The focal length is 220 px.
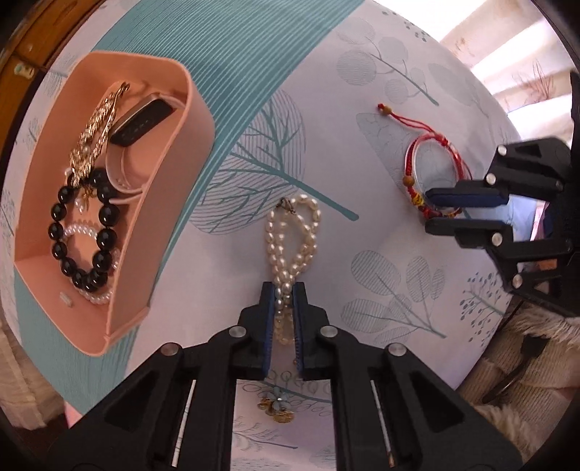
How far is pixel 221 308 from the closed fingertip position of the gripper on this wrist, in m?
0.043

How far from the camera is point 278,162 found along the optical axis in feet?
0.414

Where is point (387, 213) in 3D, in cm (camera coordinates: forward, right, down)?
(13.1, 6.6, -0.9)

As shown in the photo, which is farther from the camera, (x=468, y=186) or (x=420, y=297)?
(x=420, y=297)

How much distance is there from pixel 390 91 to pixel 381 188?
75 millimetres

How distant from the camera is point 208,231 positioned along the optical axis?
0.127 meters

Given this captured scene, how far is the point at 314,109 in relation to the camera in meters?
0.125

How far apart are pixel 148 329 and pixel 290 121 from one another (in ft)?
0.576

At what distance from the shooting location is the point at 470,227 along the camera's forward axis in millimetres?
102

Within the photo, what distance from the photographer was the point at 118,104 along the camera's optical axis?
115 millimetres

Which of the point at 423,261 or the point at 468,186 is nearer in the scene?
the point at 468,186

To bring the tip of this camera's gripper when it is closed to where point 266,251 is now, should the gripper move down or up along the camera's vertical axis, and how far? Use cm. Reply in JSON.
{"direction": "up", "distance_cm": 2.1}

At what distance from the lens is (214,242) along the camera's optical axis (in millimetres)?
128

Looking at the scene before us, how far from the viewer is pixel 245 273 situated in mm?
130

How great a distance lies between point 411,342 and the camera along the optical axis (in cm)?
13.9

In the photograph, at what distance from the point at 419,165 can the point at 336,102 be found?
71 mm

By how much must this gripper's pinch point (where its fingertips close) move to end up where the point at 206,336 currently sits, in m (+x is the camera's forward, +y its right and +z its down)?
(0.002, -0.053, 0.039)

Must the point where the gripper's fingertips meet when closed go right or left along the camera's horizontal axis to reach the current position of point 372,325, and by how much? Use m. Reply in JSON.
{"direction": "right", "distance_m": 0.062}

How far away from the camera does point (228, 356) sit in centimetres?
6.1

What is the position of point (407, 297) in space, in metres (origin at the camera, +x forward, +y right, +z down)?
(0.136, 0.087, 0.050)

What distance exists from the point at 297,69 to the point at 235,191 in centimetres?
9.2

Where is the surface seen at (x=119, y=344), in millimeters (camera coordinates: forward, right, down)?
(131, -140, 100)

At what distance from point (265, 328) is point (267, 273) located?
50 millimetres

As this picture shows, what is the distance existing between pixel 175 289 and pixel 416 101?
21.7 centimetres
